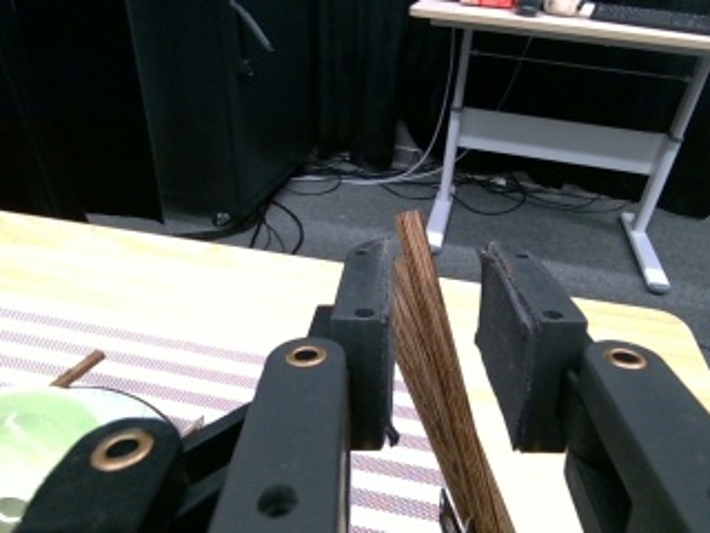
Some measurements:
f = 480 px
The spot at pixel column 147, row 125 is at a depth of 135 cm.
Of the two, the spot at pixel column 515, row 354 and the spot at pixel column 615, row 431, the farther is the spot at pixel column 515, row 354.
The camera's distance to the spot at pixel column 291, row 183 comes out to 199 cm.
